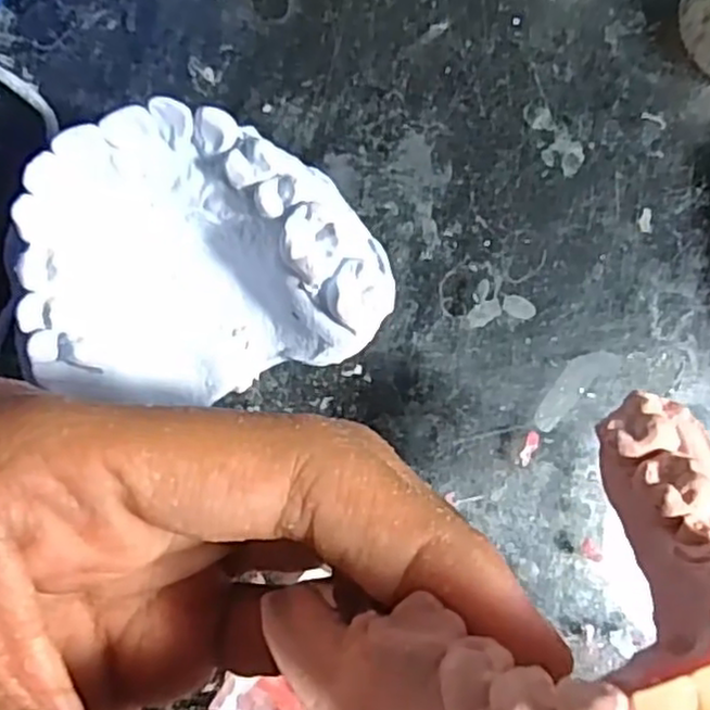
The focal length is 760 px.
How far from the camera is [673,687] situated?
0.212 feet

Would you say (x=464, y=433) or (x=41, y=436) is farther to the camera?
(x=464, y=433)

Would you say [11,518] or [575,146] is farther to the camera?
[575,146]

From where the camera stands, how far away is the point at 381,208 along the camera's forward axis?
6.46 inches

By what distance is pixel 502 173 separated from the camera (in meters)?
0.169

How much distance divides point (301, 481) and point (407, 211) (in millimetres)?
87

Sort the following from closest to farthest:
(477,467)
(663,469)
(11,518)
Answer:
(11,518) < (663,469) < (477,467)

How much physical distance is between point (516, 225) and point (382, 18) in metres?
0.051

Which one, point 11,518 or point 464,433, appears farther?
point 464,433

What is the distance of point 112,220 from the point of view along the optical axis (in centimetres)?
14.1

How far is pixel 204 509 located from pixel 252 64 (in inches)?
4.29

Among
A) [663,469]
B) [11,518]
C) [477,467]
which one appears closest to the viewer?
[11,518]

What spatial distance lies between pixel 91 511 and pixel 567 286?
0.375 feet

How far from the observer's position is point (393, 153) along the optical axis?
0.543 feet

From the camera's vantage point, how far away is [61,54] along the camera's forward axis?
6.37 inches

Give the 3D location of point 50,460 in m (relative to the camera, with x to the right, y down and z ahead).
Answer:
(-0.034, 0.012, 0.087)

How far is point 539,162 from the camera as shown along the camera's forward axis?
0.171 metres

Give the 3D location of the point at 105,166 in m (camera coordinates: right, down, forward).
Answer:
(-0.043, -0.032, 0.138)

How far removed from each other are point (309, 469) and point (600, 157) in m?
0.115

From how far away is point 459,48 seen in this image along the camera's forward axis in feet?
0.557

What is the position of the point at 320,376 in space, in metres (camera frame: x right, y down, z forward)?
(-0.007, 0.005, 0.159)

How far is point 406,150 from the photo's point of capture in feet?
0.544
